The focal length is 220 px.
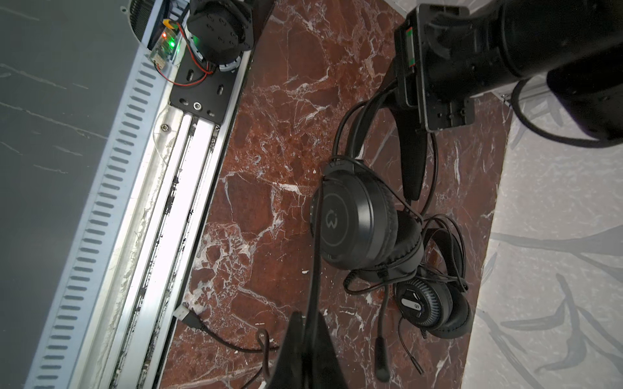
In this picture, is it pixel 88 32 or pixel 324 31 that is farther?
pixel 324 31

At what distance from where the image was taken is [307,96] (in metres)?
0.379

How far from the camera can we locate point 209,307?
328 millimetres

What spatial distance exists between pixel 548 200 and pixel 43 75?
0.967m

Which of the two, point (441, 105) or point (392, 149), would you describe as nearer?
point (441, 105)

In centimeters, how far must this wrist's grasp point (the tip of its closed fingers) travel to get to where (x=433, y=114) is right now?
20.0

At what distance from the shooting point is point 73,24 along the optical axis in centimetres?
25.7

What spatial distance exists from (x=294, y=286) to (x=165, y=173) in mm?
258

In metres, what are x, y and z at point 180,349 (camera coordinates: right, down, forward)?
(-0.176, 0.207, 0.315)

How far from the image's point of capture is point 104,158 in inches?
10.72

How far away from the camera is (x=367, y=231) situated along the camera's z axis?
0.202 metres

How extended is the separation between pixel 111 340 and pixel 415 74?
1.491ft

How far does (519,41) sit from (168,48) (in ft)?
1.183

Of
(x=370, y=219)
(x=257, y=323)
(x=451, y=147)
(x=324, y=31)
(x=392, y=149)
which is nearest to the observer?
(x=370, y=219)

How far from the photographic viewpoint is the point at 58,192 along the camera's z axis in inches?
10.11

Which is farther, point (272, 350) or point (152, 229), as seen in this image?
point (272, 350)

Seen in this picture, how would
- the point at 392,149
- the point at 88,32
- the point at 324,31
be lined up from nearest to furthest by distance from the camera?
1. the point at 88,32
2. the point at 324,31
3. the point at 392,149

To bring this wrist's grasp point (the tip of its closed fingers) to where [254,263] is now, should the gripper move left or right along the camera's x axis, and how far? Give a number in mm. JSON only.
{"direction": "left", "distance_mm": 78}

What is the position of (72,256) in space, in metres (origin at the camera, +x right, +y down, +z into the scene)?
(-0.278, 0.068, 0.264)

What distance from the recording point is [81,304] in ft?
0.880

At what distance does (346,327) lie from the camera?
1.399ft

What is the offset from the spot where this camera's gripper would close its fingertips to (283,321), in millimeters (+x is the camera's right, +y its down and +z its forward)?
(-33, 151, 280)

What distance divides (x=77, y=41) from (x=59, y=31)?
0.017 meters

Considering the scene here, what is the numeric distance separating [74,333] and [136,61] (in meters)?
0.327

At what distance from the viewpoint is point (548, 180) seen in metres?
0.557

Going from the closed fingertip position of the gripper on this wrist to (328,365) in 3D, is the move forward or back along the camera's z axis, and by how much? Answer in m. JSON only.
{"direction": "back", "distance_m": 0.030}

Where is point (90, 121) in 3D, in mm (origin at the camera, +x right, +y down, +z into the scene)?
(-258, -85, 266)
